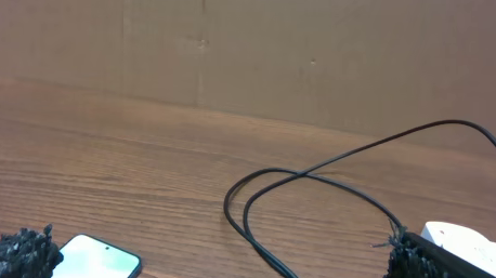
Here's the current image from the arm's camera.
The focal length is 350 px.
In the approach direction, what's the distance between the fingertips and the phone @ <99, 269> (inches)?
Approximately 5.7 inches

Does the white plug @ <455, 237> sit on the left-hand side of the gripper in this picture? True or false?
False

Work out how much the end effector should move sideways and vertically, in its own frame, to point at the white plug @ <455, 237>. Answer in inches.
Right: 8.9 inches and down: 7.0 inches

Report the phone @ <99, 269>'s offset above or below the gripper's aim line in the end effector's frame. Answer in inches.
Down: 6.6 inches

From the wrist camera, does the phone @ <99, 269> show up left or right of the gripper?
Left

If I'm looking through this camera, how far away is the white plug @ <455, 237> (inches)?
Approximately 13.5 inches

